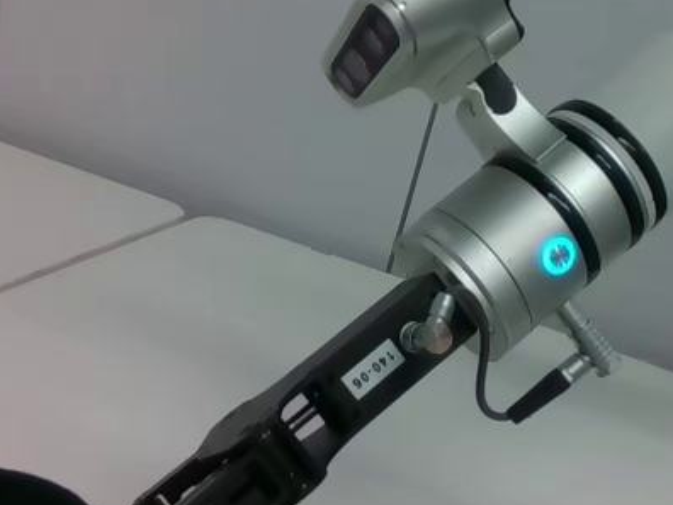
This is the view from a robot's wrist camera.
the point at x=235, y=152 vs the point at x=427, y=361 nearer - the point at x=427, y=361
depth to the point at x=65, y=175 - 84.7cm
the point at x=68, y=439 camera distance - 47.7cm
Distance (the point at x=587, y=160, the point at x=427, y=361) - 9.7cm
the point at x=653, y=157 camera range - 38.4cm
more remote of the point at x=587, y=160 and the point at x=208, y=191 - the point at x=208, y=191
